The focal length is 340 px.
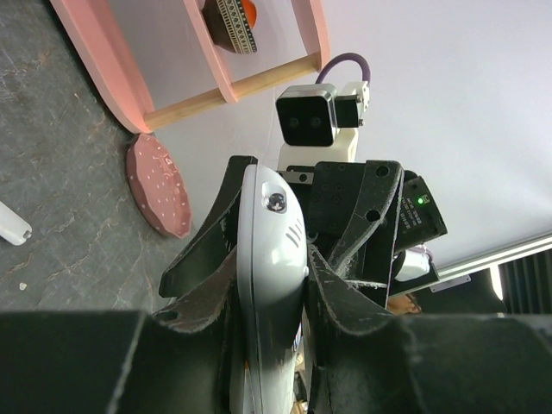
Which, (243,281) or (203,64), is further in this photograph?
(203,64)

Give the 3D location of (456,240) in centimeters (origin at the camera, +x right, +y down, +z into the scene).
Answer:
(44.2, 8.2, 84.8)

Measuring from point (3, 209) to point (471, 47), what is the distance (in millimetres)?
834

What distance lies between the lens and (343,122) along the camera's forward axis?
24.8 cm

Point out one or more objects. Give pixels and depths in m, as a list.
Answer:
- remote control (269, 259): 0.087 m

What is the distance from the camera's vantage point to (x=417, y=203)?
27.6 centimetres

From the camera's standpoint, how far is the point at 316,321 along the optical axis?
0.087m

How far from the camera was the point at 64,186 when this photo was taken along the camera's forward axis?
374 mm

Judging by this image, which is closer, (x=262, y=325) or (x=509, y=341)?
(x=509, y=341)

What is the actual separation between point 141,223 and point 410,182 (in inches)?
15.97

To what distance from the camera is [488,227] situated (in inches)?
33.04

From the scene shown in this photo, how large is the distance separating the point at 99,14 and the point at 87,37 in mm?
101

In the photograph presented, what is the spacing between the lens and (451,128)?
75.9 cm

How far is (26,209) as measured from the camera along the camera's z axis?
0.313 meters

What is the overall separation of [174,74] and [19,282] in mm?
546

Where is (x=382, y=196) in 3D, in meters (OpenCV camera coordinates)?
(0.060, -0.007, 0.199)

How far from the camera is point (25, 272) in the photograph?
0.950 feet
